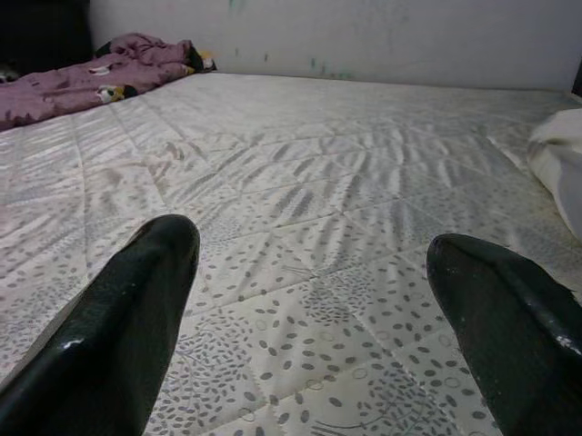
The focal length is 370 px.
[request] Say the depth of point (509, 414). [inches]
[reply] I'd say 2.7 inches.
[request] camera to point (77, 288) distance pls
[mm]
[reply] Roughly 341 millimetres.
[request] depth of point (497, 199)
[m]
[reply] It's roughly 0.523 metres from the lens.
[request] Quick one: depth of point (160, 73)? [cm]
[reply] Roughly 124.8 centimetres from the viewpoint.
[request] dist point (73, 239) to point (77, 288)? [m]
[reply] 0.098 metres
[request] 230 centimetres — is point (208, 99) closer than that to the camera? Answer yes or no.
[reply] Yes.
